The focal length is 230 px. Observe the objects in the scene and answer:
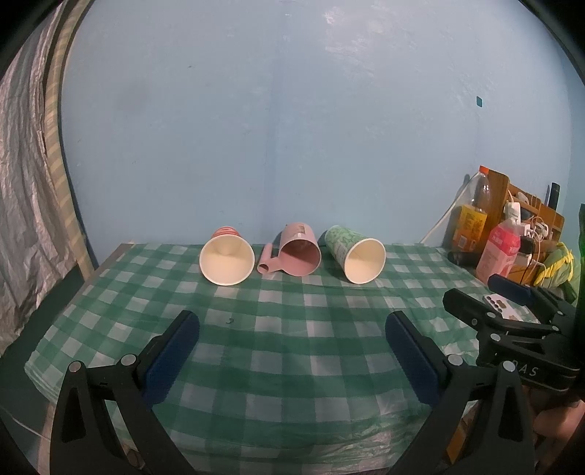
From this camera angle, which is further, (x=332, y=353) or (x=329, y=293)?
(x=329, y=293)

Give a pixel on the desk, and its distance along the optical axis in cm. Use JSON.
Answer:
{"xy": [293, 351], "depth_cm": 25.3}

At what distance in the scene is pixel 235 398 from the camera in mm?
187

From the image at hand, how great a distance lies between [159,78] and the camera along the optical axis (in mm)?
299

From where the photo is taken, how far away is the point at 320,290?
0.369 m

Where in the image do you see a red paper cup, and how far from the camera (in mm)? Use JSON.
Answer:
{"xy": [227, 259], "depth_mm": 391}

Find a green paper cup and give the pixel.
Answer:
[357,254]

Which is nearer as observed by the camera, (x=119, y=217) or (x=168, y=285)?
(x=168, y=285)

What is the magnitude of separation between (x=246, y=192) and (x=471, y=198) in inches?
25.06

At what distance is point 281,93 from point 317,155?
14.7cm

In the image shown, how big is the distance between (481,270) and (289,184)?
1.664 ft

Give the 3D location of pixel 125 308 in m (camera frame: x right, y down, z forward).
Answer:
(-0.254, 0.095, 0.268)

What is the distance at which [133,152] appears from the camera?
36.3 centimetres

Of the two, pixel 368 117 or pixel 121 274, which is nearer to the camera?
pixel 121 274

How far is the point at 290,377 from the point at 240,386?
56mm

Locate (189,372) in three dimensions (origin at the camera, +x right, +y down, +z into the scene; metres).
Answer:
(-0.114, 0.141, 0.205)

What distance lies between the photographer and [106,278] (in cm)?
31.6

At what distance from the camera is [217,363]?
224 mm

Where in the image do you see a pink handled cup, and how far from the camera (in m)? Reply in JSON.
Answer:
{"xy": [298, 254], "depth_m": 0.427}

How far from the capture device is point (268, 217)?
47.3 cm

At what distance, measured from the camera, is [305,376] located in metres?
0.222
